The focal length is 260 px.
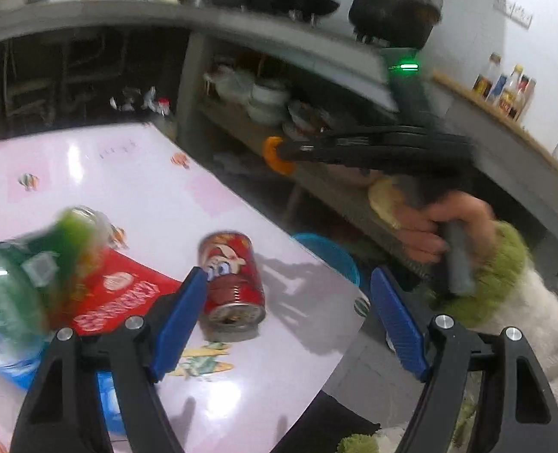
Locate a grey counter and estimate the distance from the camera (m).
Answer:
(246, 29), 0.660 m

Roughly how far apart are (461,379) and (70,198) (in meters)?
0.456

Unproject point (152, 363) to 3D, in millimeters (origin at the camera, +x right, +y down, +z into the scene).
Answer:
(-39, 43, 67)

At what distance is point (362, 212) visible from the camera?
74.6 cm

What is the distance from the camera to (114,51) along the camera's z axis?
96.4 cm

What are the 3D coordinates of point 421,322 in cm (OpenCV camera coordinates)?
(5.0, 3.6, 8.1)

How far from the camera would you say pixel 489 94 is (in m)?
0.572

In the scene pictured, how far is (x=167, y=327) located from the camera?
3.23 inches

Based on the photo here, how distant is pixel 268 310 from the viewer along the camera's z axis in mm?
300

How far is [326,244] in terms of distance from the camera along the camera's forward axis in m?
0.844

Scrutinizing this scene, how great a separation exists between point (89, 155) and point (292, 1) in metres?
0.891

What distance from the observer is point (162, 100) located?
1.000 m

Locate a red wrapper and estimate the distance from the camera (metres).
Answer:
[117, 295], 0.223 metres

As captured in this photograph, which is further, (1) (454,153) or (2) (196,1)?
(2) (196,1)

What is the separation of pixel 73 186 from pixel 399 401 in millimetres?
1044

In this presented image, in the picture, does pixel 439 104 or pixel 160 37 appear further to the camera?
pixel 160 37

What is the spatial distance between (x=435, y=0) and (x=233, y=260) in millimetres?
895

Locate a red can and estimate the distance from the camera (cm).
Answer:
(231, 278), 24.2 cm

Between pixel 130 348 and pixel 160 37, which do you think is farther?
pixel 160 37

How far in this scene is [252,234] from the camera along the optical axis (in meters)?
0.386

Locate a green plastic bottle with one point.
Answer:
(27, 269)
